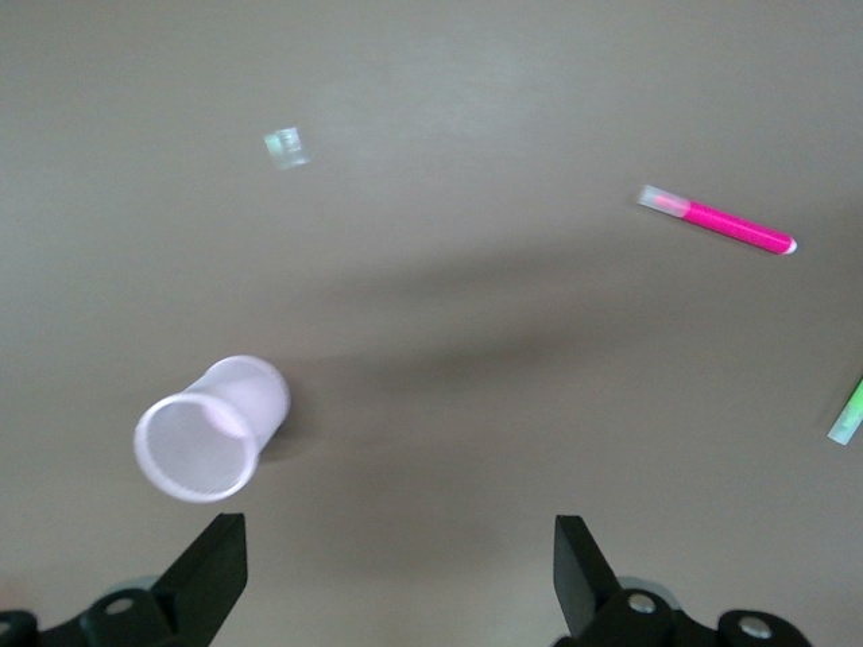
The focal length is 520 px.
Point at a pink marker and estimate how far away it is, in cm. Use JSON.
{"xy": [705, 216], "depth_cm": 41.0}
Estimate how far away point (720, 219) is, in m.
0.410
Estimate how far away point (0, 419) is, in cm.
49.7
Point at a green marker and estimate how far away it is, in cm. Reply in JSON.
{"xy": [840, 430], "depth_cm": 46.9}
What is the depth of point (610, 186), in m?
0.409
